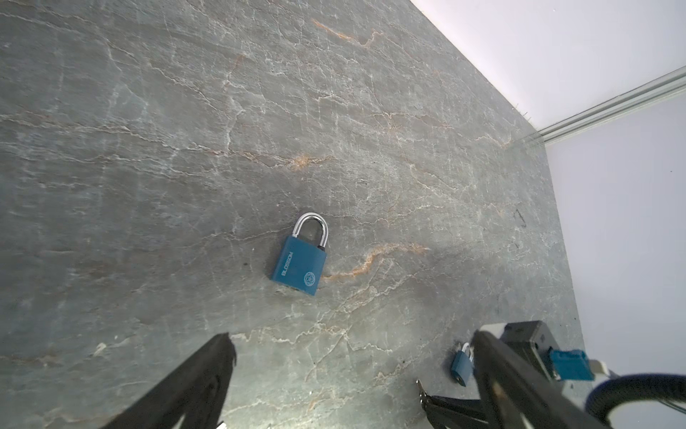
Quick question: does the padlock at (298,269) need to move left to line up with the motionless gripper? -> No
Tell me: right or left, which direction moves the gripper toward the silver shackle? -> left
Looking at this image, if the gripper moves 20cm forward, will the fingertips travel beyond the padlock? -> Yes
